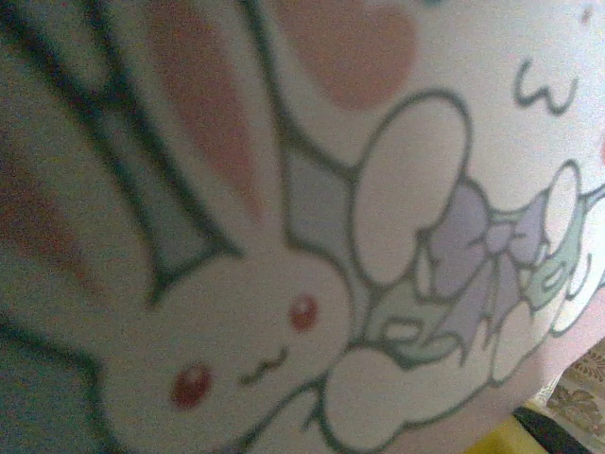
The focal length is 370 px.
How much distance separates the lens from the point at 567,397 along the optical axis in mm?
490

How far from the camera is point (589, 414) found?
473 millimetres

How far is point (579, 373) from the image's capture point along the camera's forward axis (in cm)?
48.9

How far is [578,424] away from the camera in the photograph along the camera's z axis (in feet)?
1.568
